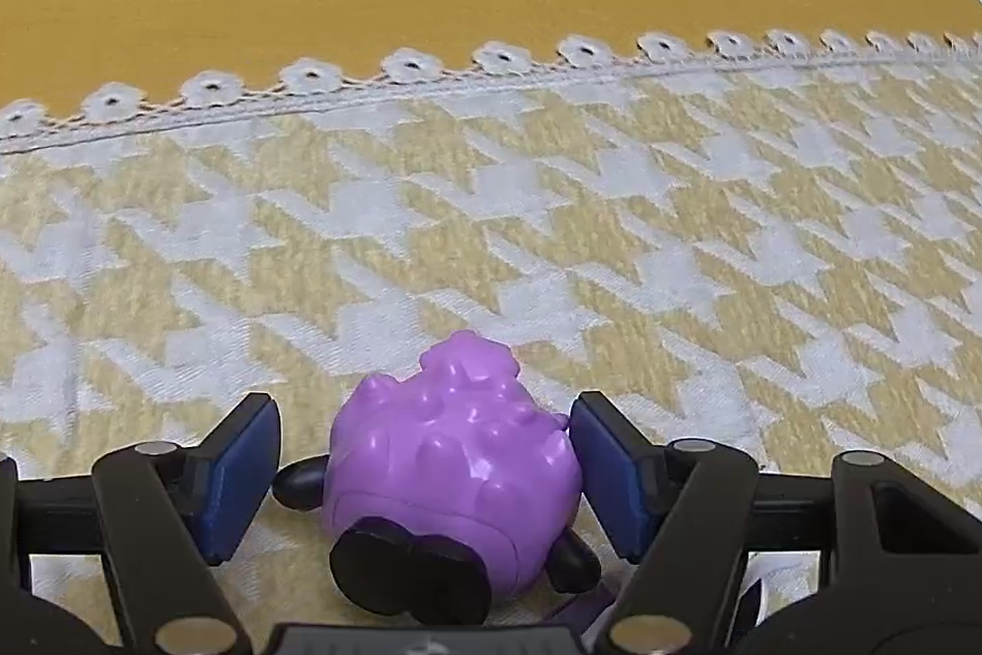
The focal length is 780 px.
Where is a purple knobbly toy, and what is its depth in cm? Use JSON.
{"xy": [446, 484], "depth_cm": 12.9}
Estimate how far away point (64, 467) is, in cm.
17.0
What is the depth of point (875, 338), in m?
0.221
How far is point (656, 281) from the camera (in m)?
0.226
